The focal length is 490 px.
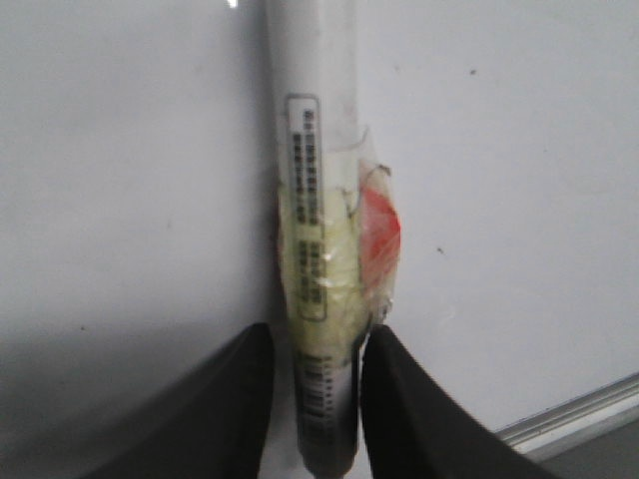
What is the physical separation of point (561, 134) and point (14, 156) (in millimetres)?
123

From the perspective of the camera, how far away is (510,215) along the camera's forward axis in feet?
0.430

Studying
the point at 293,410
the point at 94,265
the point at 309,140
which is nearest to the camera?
the point at 309,140

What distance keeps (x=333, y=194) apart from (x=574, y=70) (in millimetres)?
75

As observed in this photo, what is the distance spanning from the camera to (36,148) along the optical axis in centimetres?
9.3

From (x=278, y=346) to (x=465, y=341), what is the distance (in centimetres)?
5.7

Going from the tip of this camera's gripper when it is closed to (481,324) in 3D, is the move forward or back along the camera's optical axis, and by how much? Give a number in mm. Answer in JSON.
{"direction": "forward", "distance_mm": 26}

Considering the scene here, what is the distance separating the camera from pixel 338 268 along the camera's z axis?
0.090m

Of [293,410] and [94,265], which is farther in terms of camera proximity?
[293,410]

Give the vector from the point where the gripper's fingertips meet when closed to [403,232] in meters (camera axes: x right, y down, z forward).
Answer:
(0.021, -0.030, 0.007)

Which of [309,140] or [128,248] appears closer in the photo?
[309,140]

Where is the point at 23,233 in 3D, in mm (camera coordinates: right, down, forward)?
(-58, 3, 98)

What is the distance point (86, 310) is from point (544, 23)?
0.395ft

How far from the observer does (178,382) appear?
12.0 cm

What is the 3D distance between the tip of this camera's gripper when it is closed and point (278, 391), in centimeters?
1.9

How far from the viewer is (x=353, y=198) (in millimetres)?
90

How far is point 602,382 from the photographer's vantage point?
6.68 inches

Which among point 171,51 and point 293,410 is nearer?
point 171,51

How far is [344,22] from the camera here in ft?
0.268

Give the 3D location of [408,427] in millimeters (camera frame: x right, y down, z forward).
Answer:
(13, 31, 74)

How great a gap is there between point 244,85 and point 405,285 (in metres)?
0.066

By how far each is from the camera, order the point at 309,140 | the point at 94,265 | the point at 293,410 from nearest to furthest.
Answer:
the point at 309,140, the point at 94,265, the point at 293,410

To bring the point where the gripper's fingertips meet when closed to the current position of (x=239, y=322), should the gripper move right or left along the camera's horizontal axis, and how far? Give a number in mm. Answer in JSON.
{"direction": "left", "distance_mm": 19}

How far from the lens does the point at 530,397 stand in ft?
0.529

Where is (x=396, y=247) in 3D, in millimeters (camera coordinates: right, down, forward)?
(16, 6, 105)

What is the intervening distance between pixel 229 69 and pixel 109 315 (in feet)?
0.194

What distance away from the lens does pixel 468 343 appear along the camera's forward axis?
0.144 meters
